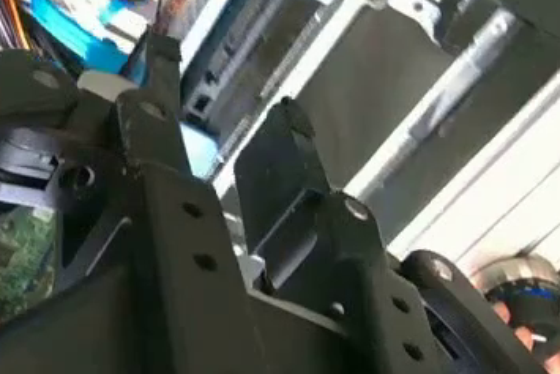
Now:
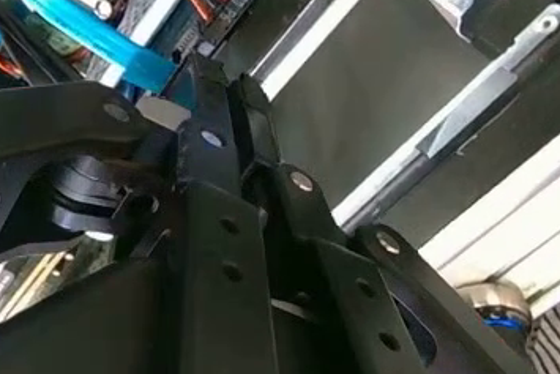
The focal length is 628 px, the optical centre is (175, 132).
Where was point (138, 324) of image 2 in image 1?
on the gripper
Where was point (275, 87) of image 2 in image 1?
[290, 93]
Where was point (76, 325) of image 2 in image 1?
on the gripper
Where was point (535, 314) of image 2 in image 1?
out of view
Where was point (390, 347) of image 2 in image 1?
on the gripper
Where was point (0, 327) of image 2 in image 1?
on the gripper
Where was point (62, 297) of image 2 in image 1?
on the gripper
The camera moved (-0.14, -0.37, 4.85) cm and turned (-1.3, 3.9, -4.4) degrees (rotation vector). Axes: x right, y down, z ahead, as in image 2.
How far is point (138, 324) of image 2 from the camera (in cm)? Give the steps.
Same point in image 1: it moves with the camera, so can't triangulate
Estimated depth ~ 7.9 cm
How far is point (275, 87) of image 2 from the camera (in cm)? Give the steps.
Same point in image 1: (290, 93)
Lens distortion: small
With the camera's turn undone = (290, 93) rotated by (1.3, -3.9, 4.4) degrees = (250, 86)
Shift in x = 250 - 275 = -25 px
Pixels from centre = 250 - 175 = 75 px
Depth = (focal length * move right - pixels from centre * move ahead) / shift = (628 * (-0.14) - 75 * 4.85) / (-25) = (-87.92 - 363.75) / (-25) = -451.67 / (-25) = 18.1 cm
